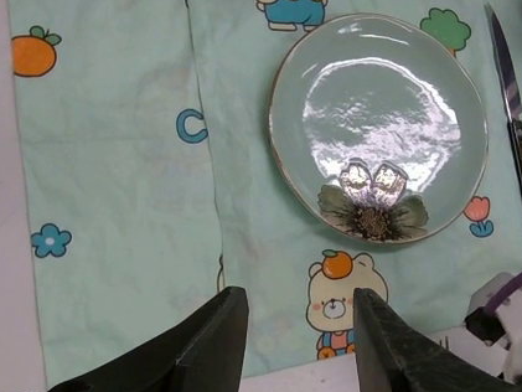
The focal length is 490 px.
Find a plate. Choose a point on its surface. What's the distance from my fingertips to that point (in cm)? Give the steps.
Where the fingertips would meet: at (296, 297), depth ~ 14.9 cm
Plate: at (377, 118), depth ~ 42.1 cm
Ahead = object depth - fingertip depth = 42.1 - 14.9 = 27.2 cm
Right of the fingertips ~ 5.9 cm
Down from the fingertips ~ -12.5 cm
Straight-line distance = sqrt(ahead**2 + right**2 + down**2) = sqrt(27.2**2 + 5.9**2 + (-12.5)**2) = 30.5 cm
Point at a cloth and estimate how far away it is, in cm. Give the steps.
Pixel: (127, 240)
Opposite edges: (24, 162), (208, 143)
Size in pixels = sqrt((208 - 24)**2 + (162 - 143)**2) = 185 px
Real size ~ 12.9 cm
Distance from the camera = focal length * real size / size in pixels = 490 * 12.9 / 185 = 34.2 cm
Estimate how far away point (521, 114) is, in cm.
47.0
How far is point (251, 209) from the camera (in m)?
0.382
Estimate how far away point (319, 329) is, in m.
0.390
